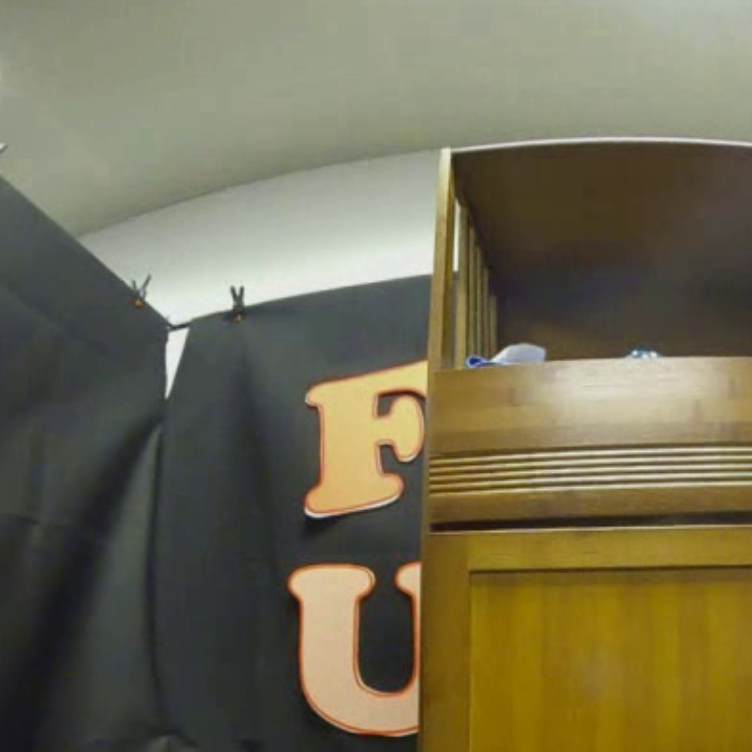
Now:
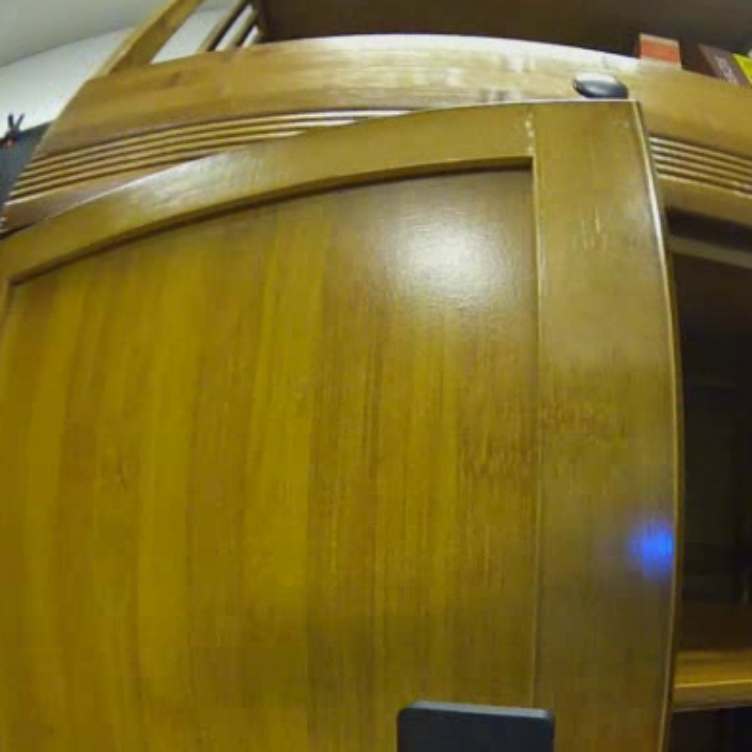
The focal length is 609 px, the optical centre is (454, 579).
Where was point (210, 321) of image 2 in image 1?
[655, 620]
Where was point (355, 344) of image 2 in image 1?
[716, 633]
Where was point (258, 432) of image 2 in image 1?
[681, 667]
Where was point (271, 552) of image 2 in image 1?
[688, 713]
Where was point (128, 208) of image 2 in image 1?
[599, 554]
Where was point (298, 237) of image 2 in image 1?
[687, 582]
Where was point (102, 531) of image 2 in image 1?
[610, 706]
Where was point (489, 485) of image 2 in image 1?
out of view
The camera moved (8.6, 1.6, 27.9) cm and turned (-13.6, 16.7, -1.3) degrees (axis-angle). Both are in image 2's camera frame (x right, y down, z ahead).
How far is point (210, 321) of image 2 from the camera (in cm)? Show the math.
In image 1: (655, 620)
Lens distortion: too large to triangulate
Estimated depth ≈ 14.8 cm
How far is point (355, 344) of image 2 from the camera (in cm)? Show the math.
In image 1: (716, 633)
Lens distortion: too large to triangulate
Estimated depth ≈ 14.8 cm
